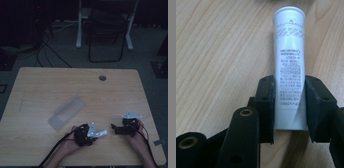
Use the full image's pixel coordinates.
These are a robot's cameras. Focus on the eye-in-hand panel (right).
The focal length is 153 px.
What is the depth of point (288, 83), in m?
0.090
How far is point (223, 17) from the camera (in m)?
0.151
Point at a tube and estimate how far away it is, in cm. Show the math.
Position in the image: (289, 66)
Edge pixels: (275, 68), (304, 68)
Size in pixels = 304 − 275 = 29 px
Physical size ≈ 1.8 cm
Depth = focal length × physical size ÷ size in pixels = 153 × 1.8 ÷ 29 = 9.5 cm
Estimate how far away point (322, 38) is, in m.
0.131
